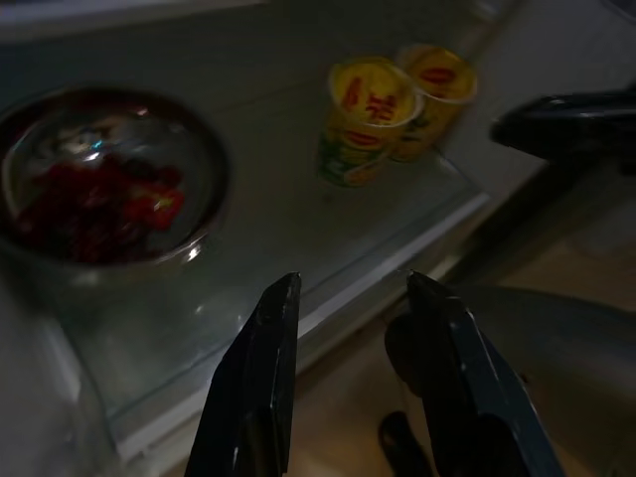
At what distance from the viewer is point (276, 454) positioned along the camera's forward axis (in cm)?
7.2

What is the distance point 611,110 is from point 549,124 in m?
0.03

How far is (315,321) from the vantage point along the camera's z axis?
0.36 metres

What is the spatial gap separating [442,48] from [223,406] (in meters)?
0.47

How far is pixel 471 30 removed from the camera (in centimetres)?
42.5

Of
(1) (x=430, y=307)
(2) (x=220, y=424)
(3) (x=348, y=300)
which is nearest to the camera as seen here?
(2) (x=220, y=424)

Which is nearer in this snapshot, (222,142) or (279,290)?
(279,290)

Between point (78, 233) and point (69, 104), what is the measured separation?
10.1cm

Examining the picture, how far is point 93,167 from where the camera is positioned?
0.32 m

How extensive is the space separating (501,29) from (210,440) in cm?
46.4

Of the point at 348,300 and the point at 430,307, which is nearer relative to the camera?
the point at 430,307

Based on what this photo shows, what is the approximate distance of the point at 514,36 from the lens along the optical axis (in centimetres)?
40.2

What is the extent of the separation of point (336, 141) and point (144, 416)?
0.919ft

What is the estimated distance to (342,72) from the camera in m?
0.38

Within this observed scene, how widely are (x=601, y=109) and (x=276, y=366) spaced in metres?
0.21

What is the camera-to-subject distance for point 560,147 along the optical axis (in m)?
0.21

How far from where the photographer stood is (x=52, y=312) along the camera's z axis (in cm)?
30.9

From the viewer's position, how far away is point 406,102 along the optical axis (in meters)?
0.38

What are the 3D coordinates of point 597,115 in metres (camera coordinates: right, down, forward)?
(0.138, -0.061, 0.201)

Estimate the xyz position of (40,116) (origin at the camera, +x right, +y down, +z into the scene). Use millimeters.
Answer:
(-209, -90, 298)

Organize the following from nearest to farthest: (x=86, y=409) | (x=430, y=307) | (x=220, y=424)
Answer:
(x=220, y=424), (x=430, y=307), (x=86, y=409)

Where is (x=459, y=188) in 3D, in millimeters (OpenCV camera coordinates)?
(176, -63, 515)

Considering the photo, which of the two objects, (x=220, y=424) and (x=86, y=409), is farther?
(x=86, y=409)
